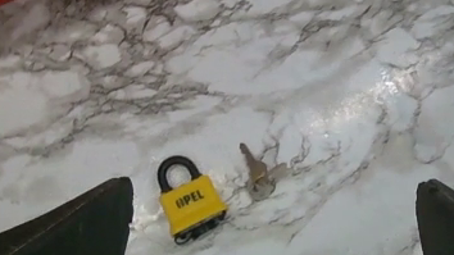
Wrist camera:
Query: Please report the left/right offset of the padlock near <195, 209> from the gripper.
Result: Left by 7.2 centimeters.
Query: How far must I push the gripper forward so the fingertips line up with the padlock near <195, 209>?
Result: 12.5 centimeters.
